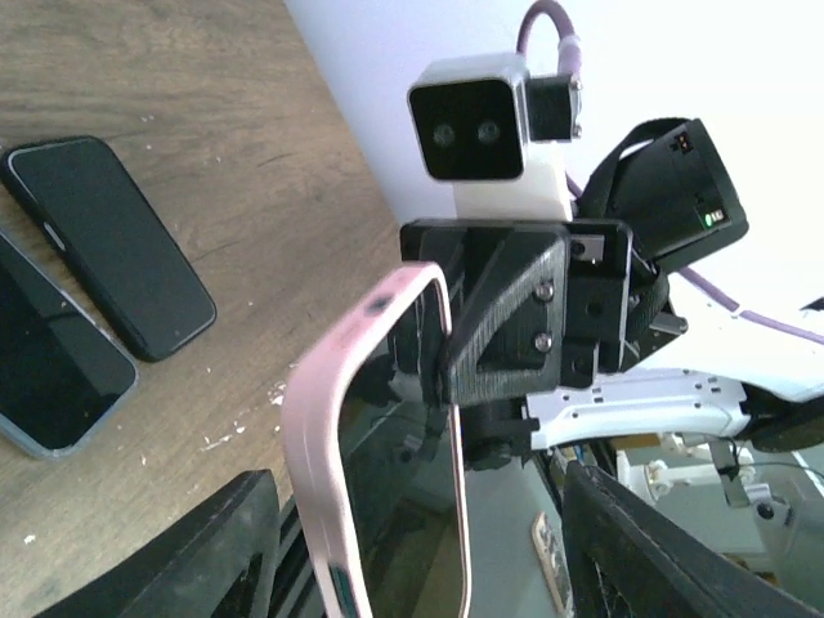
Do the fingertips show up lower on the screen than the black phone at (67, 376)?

Yes

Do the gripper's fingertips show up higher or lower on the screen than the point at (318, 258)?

Lower

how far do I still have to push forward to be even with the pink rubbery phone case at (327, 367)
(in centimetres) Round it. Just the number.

1

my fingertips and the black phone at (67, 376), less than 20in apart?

Yes

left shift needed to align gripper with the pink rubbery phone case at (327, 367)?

Yes

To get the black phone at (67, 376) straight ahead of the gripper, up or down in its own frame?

down

